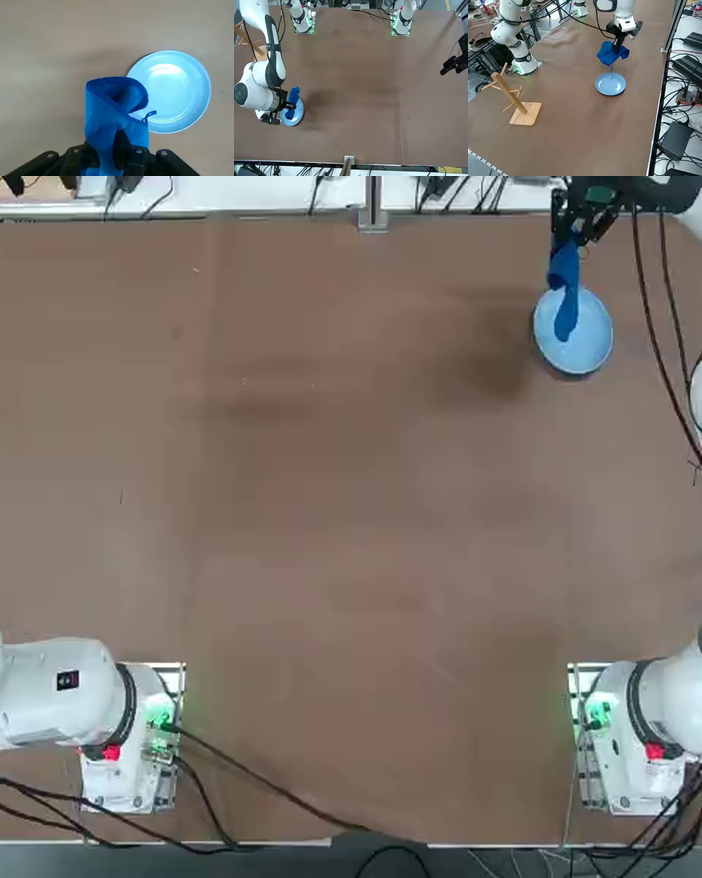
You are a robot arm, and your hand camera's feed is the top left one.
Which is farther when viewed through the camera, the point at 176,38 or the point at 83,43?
the point at 83,43

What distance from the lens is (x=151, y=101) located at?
0.350 meters

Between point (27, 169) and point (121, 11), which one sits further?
point (121, 11)

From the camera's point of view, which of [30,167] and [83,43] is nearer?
[30,167]

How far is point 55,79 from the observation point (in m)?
0.368

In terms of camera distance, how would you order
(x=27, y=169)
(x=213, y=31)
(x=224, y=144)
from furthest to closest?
(x=224, y=144)
(x=213, y=31)
(x=27, y=169)

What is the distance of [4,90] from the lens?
15.38 inches

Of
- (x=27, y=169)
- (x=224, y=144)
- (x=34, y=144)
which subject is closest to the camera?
(x=27, y=169)

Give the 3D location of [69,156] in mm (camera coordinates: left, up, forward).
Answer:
(33, -45, 94)

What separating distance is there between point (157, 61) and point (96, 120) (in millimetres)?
244

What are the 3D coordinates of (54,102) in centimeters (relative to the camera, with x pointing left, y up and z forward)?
(17.3, -3.6, 38.4)

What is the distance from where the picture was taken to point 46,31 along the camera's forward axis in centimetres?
34.2

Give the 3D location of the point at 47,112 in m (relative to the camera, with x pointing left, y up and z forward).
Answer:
(0.197, -0.064, 0.393)

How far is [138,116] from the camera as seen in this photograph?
35.6cm

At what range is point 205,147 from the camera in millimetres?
372

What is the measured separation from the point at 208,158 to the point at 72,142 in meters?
0.378

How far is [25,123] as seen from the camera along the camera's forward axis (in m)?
0.410

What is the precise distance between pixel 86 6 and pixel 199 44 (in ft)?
0.883

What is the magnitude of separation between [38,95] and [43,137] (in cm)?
13.1

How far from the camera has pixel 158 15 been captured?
310 millimetres

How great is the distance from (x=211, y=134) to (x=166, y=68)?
0.696 ft

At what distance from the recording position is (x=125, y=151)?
10.5cm

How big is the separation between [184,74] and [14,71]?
1.429ft
